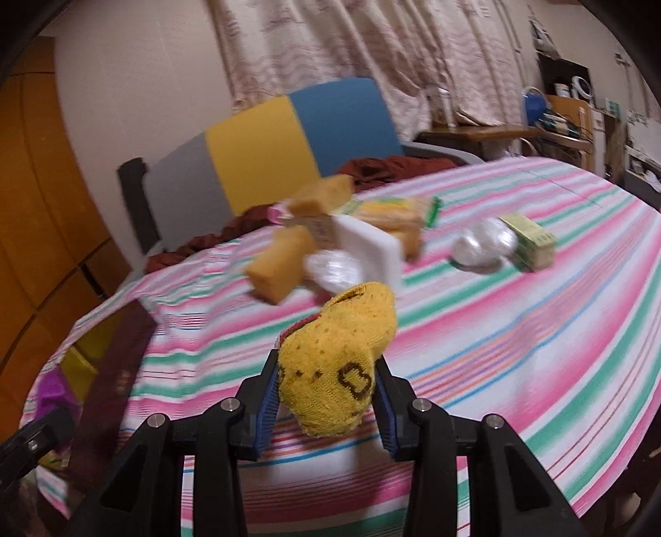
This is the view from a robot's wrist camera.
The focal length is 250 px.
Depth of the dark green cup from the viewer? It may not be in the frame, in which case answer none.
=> none
Which is nearer to the camera, would you say: the point at column 222, row 417 or the green carton? It may not be in the frame, in which case answer none.
=> The point at column 222, row 417
which one is more distant the white block or the point at column 508, row 190
It may not be in the frame, in which case answer none.
=> The point at column 508, row 190
What's the camera depth reading for the point at column 176, row 319?
=> 30.1 centimeters
Report the depth value at the point at column 452, row 293.
=> 20.3 centimeters
